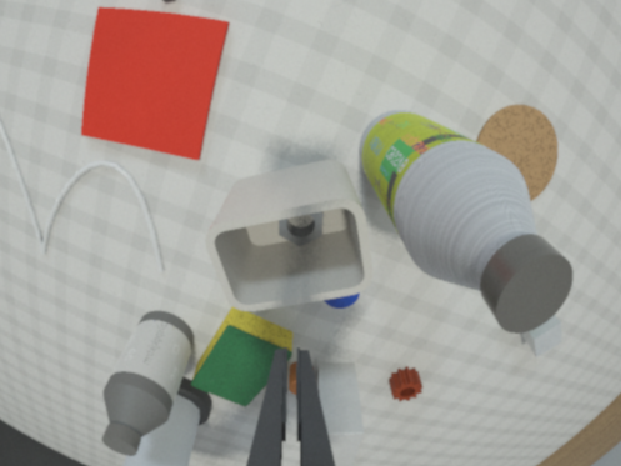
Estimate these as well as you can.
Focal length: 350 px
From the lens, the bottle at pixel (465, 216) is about 11.5 cm away.
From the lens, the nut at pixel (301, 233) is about 26.7 cm away.
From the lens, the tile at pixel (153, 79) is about 21.6 cm away.
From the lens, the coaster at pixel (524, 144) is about 24.5 cm away.
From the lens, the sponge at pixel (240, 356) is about 29.9 cm away.
